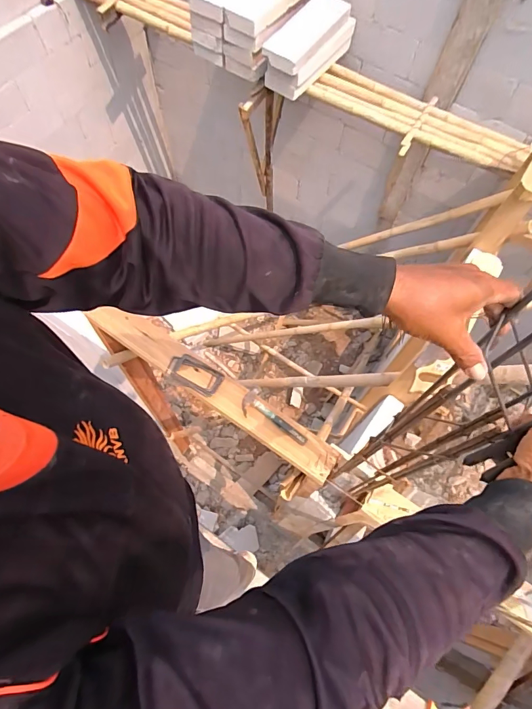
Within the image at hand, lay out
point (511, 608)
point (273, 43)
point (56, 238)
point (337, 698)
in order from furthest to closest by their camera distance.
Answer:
1. point (273, 43)
2. point (511, 608)
3. point (56, 238)
4. point (337, 698)

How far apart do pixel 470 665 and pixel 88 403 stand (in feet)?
8.70

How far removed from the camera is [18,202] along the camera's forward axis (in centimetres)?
27.7

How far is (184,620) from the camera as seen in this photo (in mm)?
225

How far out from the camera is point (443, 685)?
187.6cm

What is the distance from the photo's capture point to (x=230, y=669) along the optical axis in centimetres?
20.1

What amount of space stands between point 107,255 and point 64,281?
3.9 cm

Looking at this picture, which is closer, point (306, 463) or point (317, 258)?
point (317, 258)

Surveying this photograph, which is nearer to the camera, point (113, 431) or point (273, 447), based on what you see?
point (113, 431)

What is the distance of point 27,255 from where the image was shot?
28.1 centimetres

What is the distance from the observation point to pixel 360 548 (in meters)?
0.32

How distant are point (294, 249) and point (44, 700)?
33.6 centimetres

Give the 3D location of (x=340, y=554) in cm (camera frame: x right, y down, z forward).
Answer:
(6.3, 17.2, 32.4)

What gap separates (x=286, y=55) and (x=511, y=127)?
122.4 centimetres

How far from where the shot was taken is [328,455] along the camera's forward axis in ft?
3.67

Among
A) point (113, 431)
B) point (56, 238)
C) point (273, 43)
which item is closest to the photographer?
point (56, 238)

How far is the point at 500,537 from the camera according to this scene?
31.5cm

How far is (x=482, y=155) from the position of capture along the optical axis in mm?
2102

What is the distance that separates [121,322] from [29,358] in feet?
3.44

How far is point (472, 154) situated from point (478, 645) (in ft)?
7.51

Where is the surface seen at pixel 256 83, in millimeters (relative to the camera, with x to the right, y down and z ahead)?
(-54, -1515, 2420)

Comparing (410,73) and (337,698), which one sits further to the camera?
(410,73)

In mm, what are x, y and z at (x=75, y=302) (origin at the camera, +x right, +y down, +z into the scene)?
(-164, -42, 346)
